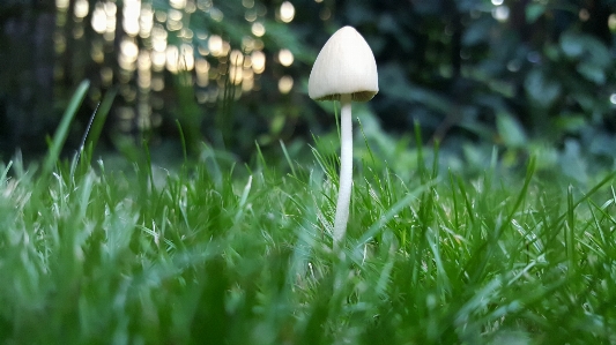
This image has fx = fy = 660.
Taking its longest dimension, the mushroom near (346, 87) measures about 7.3 cm.
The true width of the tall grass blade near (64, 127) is 0.3 cm.
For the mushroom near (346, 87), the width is 2.1 cm.
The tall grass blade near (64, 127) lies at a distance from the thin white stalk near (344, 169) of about 9.3 cm.
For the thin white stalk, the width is 0.4 cm.
